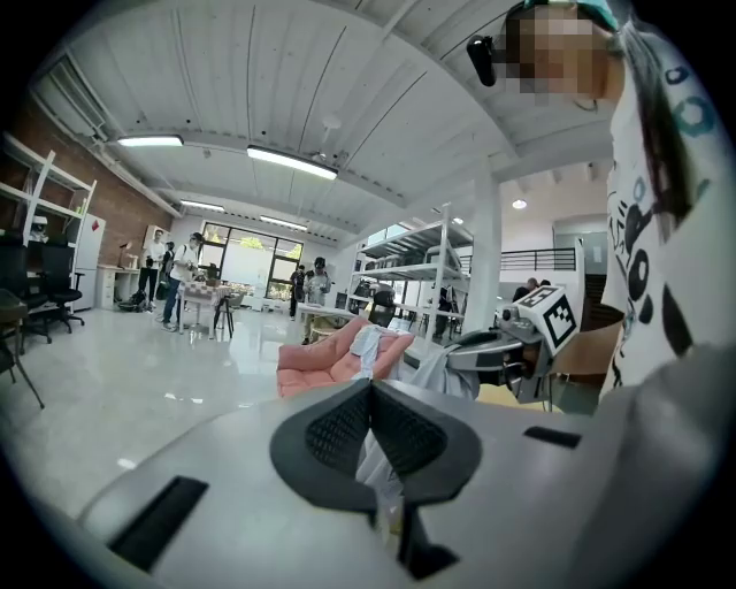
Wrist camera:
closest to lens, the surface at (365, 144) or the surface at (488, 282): the surface at (488, 282)
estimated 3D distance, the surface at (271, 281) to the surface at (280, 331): 2.05 metres
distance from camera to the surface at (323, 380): 1.08 metres
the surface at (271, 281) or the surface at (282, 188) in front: the surface at (282, 188)
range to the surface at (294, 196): 3.32 metres
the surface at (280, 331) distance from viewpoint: 3.43 metres
